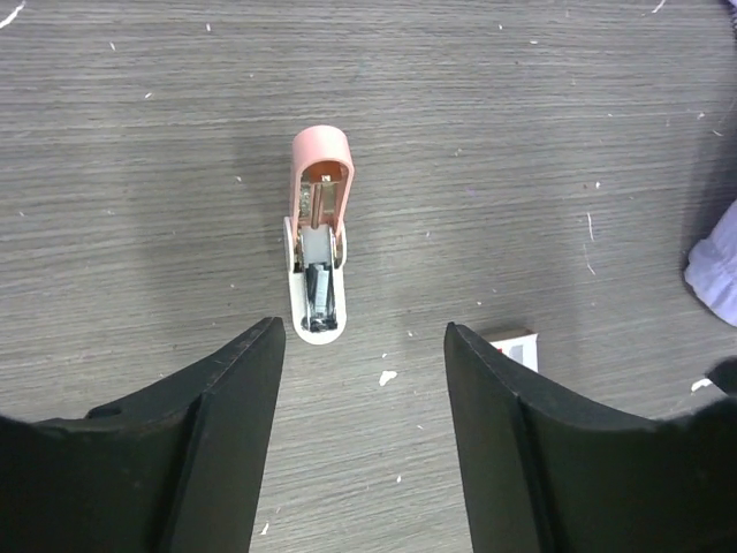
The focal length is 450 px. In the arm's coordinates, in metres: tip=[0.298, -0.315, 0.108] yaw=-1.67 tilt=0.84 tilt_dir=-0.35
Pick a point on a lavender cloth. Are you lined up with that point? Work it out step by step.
Lavender cloth: at (712, 258)
Going straight down, the gripper lands at: (322, 300)
Gap right in the picture: about 0.244 m
Gap up in the picture: about 0.021 m
Picture right, in the arm's axes = (cos(yaw), sin(yaw)) = (cos(-1.67), sin(-1.67)) = (-0.099, -0.995)
Picture up, in the arm's axes = (-sin(yaw), cos(yaw)) = (0.995, -0.099)
Move = gap right * picture right + gap up * picture up = 0.244 * (-0.099, -0.995) + 0.021 * (0.995, -0.099) = (-0.003, -0.245) m
Target = tip + move = (0.298, -0.315) + (-0.003, -0.245) = (0.295, -0.560) m
Distance to move = sqrt((-0.003)^2 + (-0.245)^2) = 0.245 m
Lined up (within 0.02 m)? 0.245 >= 0.02, so no
